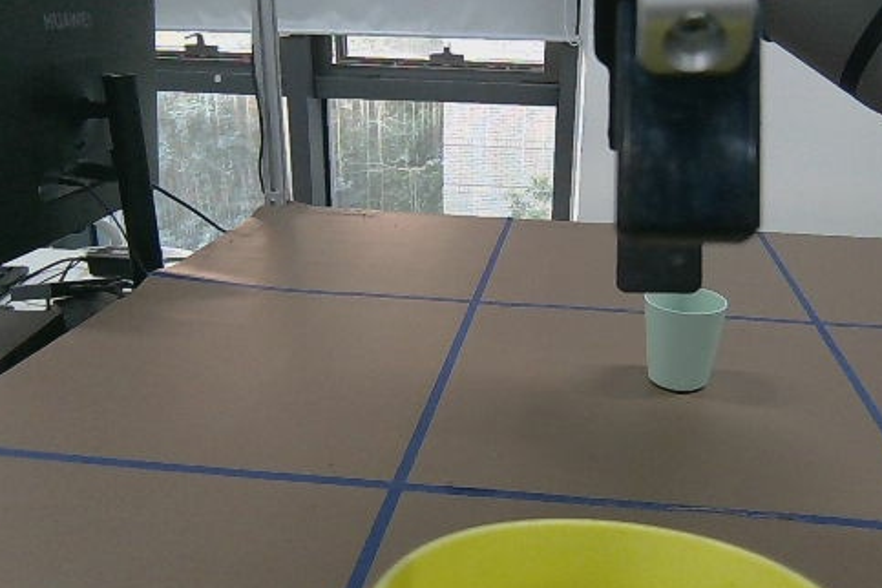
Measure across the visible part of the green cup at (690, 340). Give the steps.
Actual size ~ 6.5 cm
Opposite edges: (647, 340), (718, 340)
Size in pixels = 718 - 647 = 71 px
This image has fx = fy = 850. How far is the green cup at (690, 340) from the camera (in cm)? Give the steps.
Distance = focal length * actual size / size in pixels = 850 * 6.5 / 71 = 77.8 cm
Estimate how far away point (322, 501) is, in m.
0.605
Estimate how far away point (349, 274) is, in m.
1.069
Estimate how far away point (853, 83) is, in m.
0.495
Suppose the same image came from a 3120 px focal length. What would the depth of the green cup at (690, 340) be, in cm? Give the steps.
Distance = focal length * actual size / size in pixels = 3120 * 6.5 / 71 = 285.6 cm
